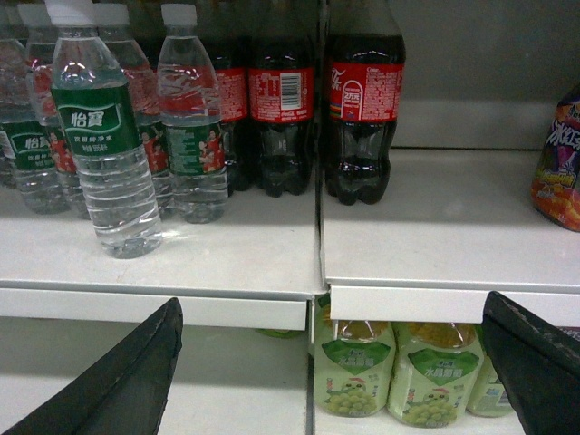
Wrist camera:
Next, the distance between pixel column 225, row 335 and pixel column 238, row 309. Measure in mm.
306 millimeters
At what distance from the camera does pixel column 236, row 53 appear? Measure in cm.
40.0 centimeters
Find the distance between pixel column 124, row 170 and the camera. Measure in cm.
31.9 centimeters
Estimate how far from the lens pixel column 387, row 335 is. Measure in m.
0.404 meters
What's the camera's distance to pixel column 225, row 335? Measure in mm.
604 millimeters
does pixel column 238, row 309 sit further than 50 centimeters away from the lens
No
